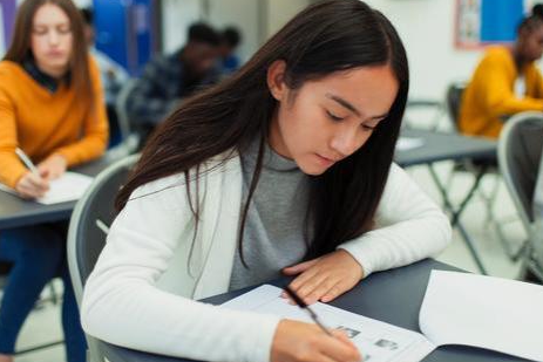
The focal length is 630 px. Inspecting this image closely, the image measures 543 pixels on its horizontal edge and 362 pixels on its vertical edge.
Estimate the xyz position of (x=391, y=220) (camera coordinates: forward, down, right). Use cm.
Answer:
(124, 8, 23)

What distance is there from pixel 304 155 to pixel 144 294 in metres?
0.34

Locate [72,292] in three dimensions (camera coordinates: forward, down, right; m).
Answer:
(1.73, 0.31, -0.55)

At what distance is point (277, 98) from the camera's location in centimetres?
103

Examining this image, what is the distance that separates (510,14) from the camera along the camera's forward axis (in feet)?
17.0

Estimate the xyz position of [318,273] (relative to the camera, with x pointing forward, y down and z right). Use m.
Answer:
(1.02, 0.15, 0.08)

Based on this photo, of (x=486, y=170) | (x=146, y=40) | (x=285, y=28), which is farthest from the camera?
(x=146, y=40)

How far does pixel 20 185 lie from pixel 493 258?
95.3 inches

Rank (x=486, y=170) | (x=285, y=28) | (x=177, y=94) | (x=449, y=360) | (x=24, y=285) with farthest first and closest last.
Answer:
(x=177, y=94)
(x=486, y=170)
(x=24, y=285)
(x=285, y=28)
(x=449, y=360)

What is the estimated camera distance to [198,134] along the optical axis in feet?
3.37

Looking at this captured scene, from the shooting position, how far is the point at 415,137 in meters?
2.68

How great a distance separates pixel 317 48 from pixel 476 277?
17.9 inches

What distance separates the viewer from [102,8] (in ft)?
27.0

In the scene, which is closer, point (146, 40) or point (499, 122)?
point (499, 122)

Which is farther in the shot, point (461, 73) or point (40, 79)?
point (461, 73)

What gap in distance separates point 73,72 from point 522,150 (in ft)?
4.79

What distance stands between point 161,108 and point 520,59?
2.02 meters

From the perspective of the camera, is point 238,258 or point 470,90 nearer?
point 238,258

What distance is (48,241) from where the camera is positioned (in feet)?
5.75

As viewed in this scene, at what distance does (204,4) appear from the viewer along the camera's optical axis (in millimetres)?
9157

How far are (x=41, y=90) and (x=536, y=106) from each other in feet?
7.68

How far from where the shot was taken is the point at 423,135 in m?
2.75

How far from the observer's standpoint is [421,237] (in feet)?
3.74
